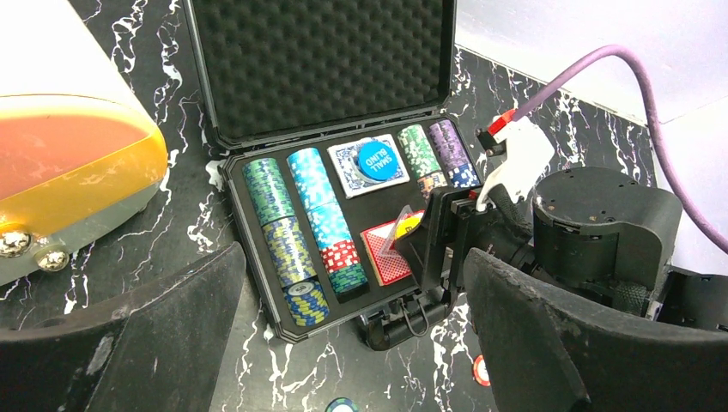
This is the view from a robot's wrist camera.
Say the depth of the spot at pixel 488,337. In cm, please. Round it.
~12 centimeters
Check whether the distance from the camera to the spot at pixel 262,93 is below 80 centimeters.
yes
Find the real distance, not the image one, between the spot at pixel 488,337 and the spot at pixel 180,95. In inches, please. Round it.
~18 inches
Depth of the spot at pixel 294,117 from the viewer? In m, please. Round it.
~0.44 meters
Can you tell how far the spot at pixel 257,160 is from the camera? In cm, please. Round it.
~39 centimeters
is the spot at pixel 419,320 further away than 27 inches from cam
no
